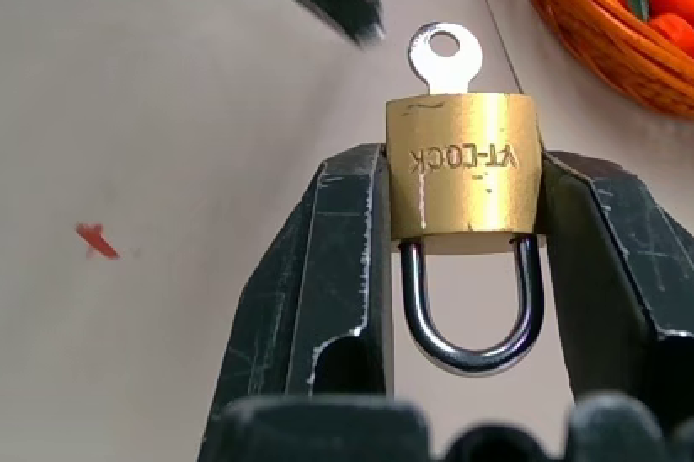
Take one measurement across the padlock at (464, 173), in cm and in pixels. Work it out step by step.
Real size ≈ 5.4 cm
Opposite edges: (464, 27), (464, 373)
Apparent size = 373 − 27 = 346 px
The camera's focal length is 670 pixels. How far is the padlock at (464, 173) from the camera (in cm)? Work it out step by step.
Distance = focal length × real size / apparent size = 670 × 5.4 / 346 = 10.5 cm
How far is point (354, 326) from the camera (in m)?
0.062
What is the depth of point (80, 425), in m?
0.188
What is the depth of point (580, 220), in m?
0.083
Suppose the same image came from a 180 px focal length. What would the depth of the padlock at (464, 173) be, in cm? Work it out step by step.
Distance = focal length × real size / apparent size = 180 × 5.4 / 346 = 2.8 cm
